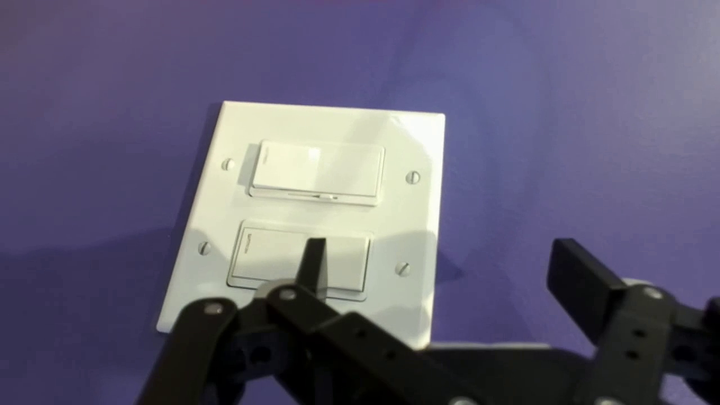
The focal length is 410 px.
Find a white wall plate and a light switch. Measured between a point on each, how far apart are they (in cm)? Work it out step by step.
White wall plate: pixel (315, 215), depth ~ 20.1 cm
Light switch: pixel (276, 256), depth ~ 19.5 cm
Offset across the image ~ 2.6 cm
Depth offset = 20.1 - 19.5 = 0.6 cm
Distance = sqrt(offset across the image**2 + depth offset**2) = sqrt(2.6**2 + 0.6**2) = 2.7 cm
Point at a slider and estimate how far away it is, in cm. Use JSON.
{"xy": [328, 197], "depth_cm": 20.2}
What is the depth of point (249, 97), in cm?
23.9
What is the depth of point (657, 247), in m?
0.19
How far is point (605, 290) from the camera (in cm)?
12.5
